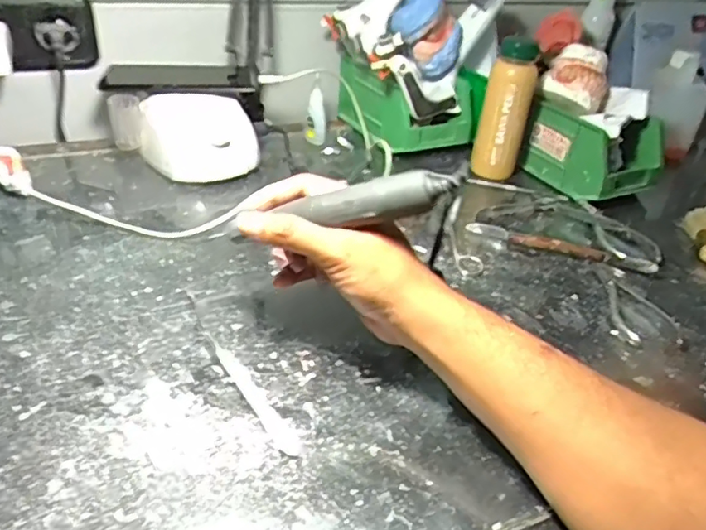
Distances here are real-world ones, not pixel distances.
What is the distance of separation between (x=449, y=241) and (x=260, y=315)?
0.650 feet

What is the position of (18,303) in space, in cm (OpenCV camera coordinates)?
(-24.8, 2.9, 44.5)

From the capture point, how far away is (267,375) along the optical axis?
1.334 ft

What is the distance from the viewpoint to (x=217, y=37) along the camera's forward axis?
2.189 feet

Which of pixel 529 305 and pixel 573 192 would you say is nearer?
pixel 529 305

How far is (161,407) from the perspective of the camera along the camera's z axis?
0.38 meters

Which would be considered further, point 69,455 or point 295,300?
point 295,300

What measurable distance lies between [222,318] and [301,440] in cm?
12.9

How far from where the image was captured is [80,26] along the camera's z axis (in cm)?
64.7

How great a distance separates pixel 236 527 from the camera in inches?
12.36

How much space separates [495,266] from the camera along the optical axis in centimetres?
54.7

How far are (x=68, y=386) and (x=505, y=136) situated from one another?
0.50m

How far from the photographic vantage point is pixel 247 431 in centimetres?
36.3

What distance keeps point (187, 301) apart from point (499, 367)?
246 mm

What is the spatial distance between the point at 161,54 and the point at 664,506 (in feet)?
2.11

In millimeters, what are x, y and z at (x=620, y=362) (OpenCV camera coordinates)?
(201, 73, 451)

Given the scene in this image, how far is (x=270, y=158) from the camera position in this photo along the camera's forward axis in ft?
2.30

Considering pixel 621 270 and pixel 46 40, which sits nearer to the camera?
pixel 621 270

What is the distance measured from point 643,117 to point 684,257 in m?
0.18

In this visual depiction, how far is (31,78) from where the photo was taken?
0.67m

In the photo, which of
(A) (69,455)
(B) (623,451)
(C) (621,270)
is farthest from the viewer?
(C) (621,270)

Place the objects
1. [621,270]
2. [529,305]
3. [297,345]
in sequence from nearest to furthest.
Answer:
1. [297,345]
2. [529,305]
3. [621,270]

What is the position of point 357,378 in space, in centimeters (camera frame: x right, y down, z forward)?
(0.3, 7.8, 41.1)
